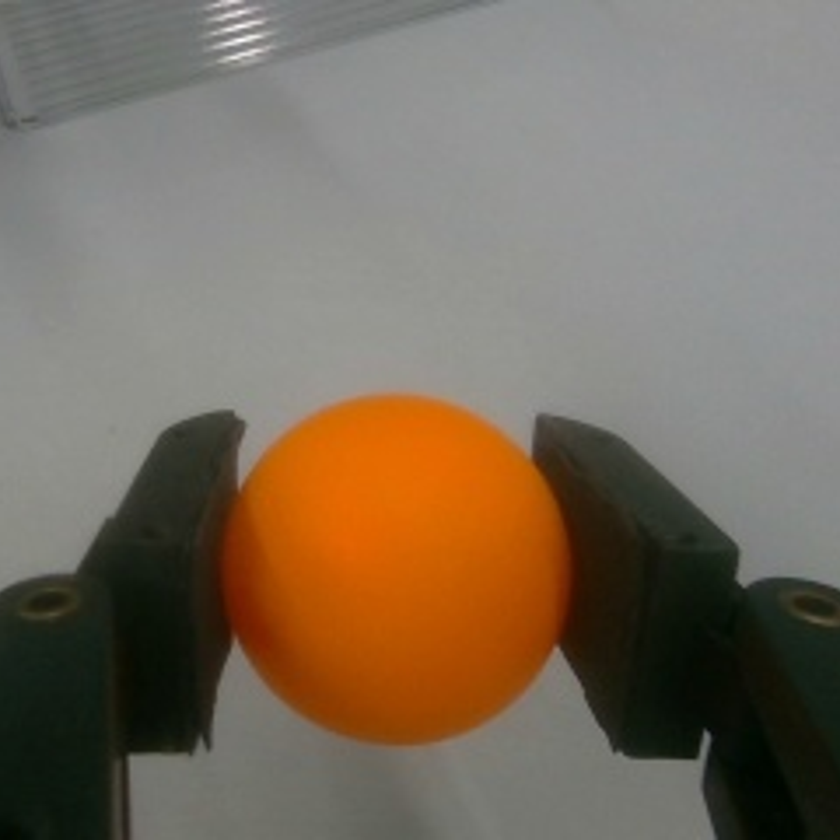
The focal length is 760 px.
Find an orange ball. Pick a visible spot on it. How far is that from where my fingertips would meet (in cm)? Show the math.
Where the fingertips would meet: pixel (373, 464), depth ≈ 11.2 cm
Orange ball: pixel (393, 547), depth ≈ 7.6 cm
Forward = object depth - fingertip depth = 7.6 - 11.2 = -3.6 cm
Right of the fingertips ≈ -0.1 cm
Down from the fingertips ≈ 0.6 cm
Distance = √(forward² + right² + down²) = √((-3.6)² + (-0.1)² + 0.6²) = 3.7 cm
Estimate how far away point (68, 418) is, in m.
0.201
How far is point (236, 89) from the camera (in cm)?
28.4
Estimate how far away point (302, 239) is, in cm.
23.6
